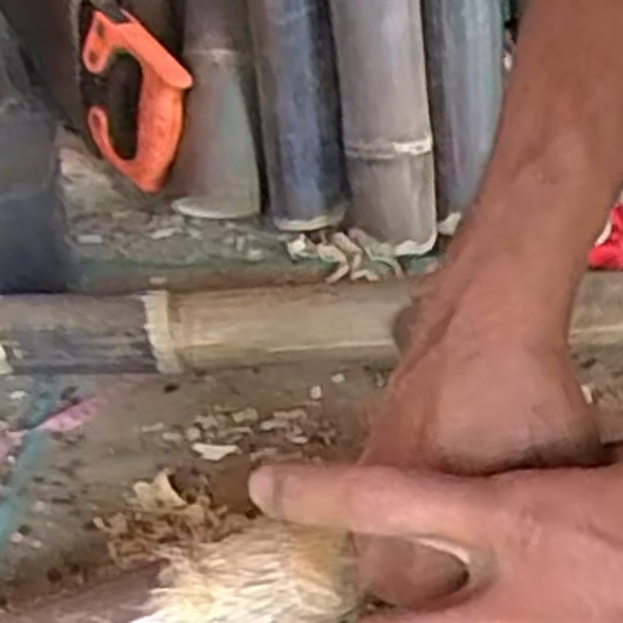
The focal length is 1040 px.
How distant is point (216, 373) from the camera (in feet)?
2.335

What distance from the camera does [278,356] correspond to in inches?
27.28

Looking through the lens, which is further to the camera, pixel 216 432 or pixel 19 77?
pixel 19 77

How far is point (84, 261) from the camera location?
0.837m

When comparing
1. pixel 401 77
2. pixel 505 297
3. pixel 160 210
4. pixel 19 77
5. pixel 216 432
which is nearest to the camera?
pixel 505 297

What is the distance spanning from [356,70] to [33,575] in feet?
1.386

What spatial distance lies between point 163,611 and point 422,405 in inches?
8.40

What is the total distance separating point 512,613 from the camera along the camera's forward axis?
0.301 metres

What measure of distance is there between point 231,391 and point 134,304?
0.089 meters

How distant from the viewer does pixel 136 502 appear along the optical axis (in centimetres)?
63.0

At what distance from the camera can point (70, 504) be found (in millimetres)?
620

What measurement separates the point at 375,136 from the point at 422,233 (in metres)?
0.084

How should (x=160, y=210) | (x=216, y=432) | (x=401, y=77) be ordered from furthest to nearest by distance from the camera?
1. (x=160, y=210)
2. (x=401, y=77)
3. (x=216, y=432)

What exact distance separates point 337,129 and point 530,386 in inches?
20.44

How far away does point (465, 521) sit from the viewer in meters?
0.306

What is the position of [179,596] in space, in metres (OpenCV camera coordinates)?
(-0.063, 0.136, 0.496)

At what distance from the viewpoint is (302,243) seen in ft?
2.724

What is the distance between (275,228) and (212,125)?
96 mm

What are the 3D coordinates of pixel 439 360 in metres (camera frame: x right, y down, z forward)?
(0.042, 0.016, 0.342)

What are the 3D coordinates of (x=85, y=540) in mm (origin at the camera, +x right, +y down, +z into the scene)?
(-131, 133, 602)

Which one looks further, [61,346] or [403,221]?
[403,221]

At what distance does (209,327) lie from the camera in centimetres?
68.8

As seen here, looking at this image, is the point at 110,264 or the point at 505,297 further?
the point at 110,264
